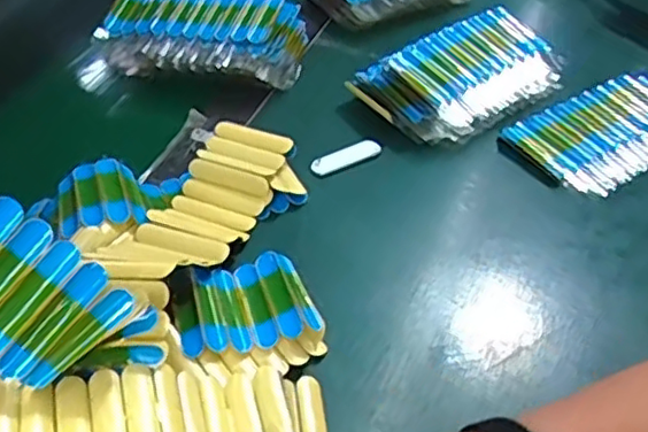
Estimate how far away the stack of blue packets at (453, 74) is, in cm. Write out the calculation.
Endpoints: (385, 120), (542, 38)
Real size ≈ 15.3 cm
Size in the image = √((542 - 385)² + (120 - 38)²) = 177 px
Focal length ≈ 700 px
Depth = focal length · real size / size in the image = 700 · 15.3 / 177 = 60.5 cm
